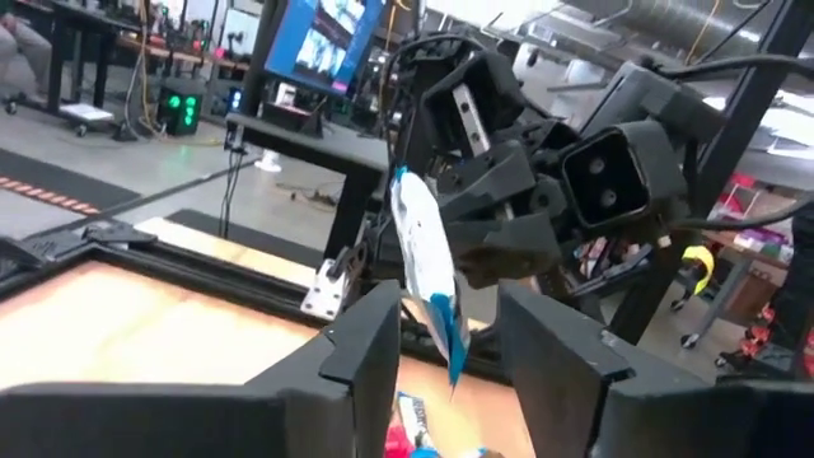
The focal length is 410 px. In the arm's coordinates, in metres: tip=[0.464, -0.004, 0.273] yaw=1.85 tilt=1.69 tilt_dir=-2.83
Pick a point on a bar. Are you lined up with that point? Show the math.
Bar: at (425, 262)
Going straight down, the gripper lands at: (447, 304)
Offset right in the picture: about -0.009 m
Offset up in the picture: about 0.010 m
Picture right, in the arm's axes = (cos(yaw), sin(yaw)) = (cos(1.85), sin(1.85)) = (-0.276, 0.961)
Picture up, in the arm's axes = (-sin(yaw), cos(yaw)) = (-0.961, -0.276)
Move = offset right * picture right + offset up * picture up = -0.009 * (-0.276, 0.961) + 0.010 * (-0.961, -0.276) = (-0.007, -0.011) m
Goal = tip + move = (0.464, -0.004) + (-0.007, -0.011) = (0.457, -0.015) m
Length of the move = sqrt((-0.007)^2 + (-0.011)^2) = 0.013 m
Lined up (within 0.02 m)? 0.013 < 0.02, so yes
